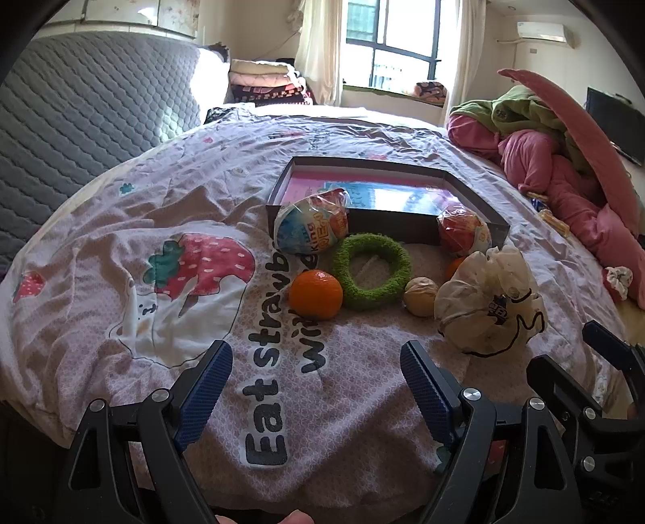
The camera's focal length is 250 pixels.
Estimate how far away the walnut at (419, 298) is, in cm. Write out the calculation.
Physical span ~ 3.2 cm
Endpoints: (416, 316), (423, 276)
Span in the image = sqrt((423 - 416)**2 + (316 - 276)**2) = 41 px
Depth = focal length * physical span / span in the image = 250 * 3.2 / 41 = 19.5 cm
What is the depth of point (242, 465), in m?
0.102
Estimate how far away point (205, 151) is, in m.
0.505
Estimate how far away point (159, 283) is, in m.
0.203
